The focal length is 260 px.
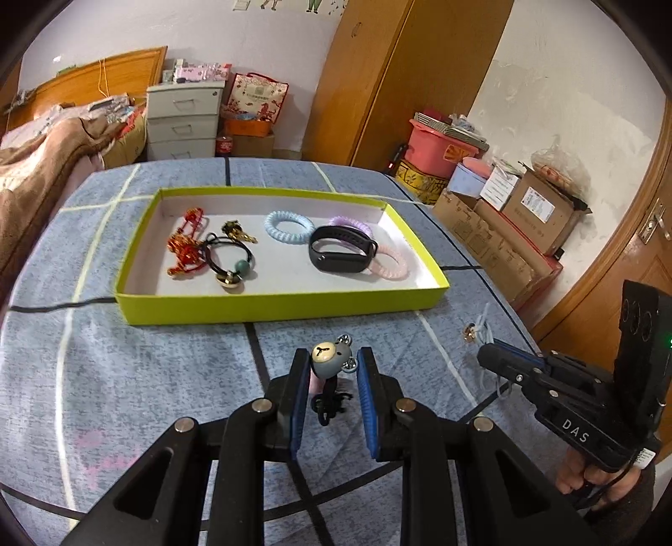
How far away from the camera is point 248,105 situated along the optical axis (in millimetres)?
1205

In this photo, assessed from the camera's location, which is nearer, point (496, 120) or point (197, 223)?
point (197, 223)

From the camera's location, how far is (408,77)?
31.17 inches

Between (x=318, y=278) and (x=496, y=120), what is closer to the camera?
(x=318, y=278)

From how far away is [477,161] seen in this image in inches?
34.87

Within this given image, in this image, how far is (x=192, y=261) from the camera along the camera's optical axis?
0.19 metres

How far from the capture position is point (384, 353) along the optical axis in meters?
0.20

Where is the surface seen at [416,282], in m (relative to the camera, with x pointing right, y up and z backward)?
(0.091, 0.007, -0.270)

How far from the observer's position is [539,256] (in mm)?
650

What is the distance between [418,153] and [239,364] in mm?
1147

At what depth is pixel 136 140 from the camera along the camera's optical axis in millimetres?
776

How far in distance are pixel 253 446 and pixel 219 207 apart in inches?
10.02

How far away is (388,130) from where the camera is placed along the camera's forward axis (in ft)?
3.23

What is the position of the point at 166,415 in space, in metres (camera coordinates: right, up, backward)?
(-0.099, -0.076, -0.118)

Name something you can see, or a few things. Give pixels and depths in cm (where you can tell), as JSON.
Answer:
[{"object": "black smart band", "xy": [340, 249]}, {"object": "grey bear hair tie", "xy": [330, 360]}, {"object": "pink bin", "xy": [441, 147], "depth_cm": 90.2}, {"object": "yellow-green tray", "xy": [273, 304], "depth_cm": 17.0}]

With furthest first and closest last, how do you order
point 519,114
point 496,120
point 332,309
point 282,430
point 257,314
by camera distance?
point 496,120 → point 519,114 → point 332,309 → point 257,314 → point 282,430

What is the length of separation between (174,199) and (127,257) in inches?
4.24

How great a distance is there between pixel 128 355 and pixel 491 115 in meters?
1.48
